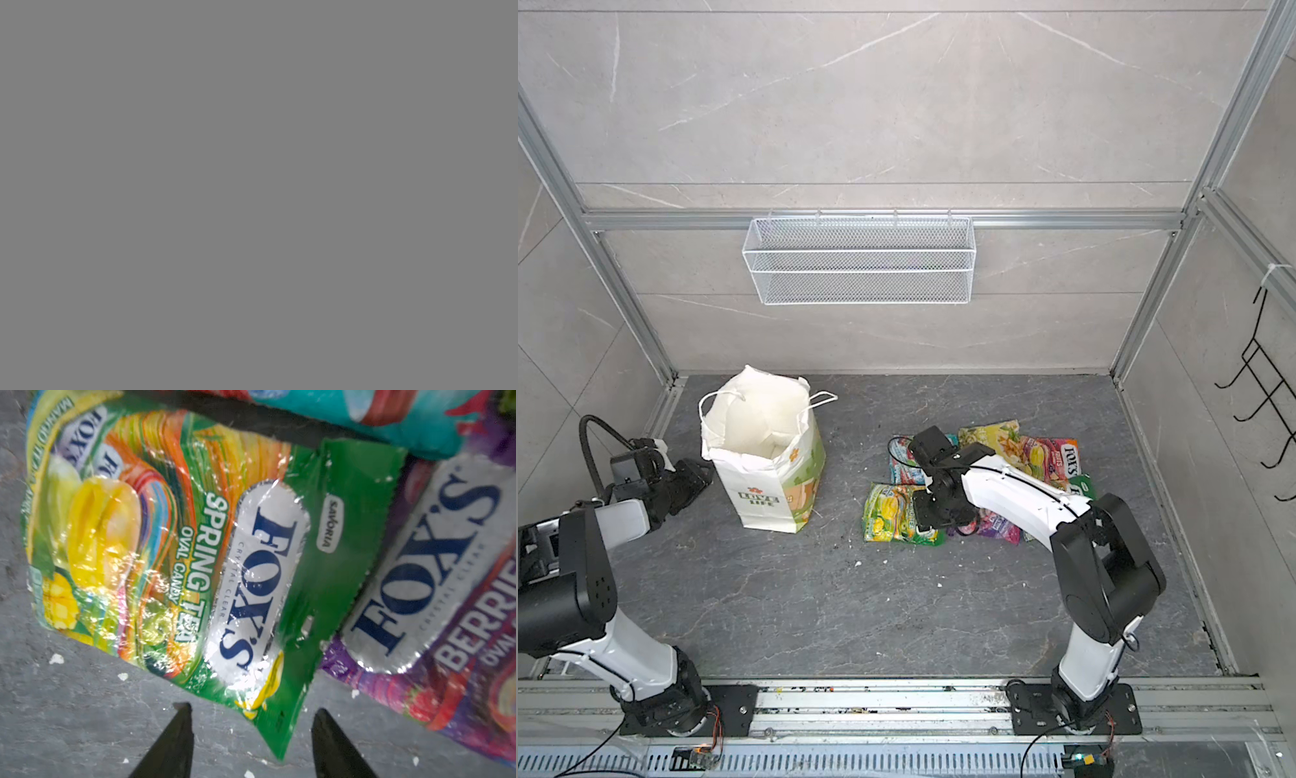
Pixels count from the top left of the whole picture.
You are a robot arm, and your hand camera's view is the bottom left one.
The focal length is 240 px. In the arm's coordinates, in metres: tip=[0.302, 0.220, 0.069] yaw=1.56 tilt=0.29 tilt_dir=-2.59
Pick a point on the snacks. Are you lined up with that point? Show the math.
Snacks: at (166, 542)
Where the gripper would land: (258, 682)
Offset right in the picture ≈ -0.038 m
Offset up in the picture ≈ 0.062 m
Picture right, in the arm's axes = (cos(yaw), sin(yaw)) = (cos(1.56), sin(1.56)) = (0.011, 1.000)
Picture up, in the arm's axes = (-sin(yaw), cos(yaw)) = (-1.000, 0.011)
Move = offset right * picture right + offset up * picture up = -0.038 * (0.011, 1.000) + 0.062 * (-1.000, 0.011) = (-0.062, -0.037) m
Goal = tip + move = (0.302, 0.220) + (-0.062, -0.037) = (0.240, 0.183) m
Length of the move = sqrt((-0.062)^2 + (-0.037)^2) = 0.072 m
Lined up (within 0.02 m)? 0.072 >= 0.02, so no
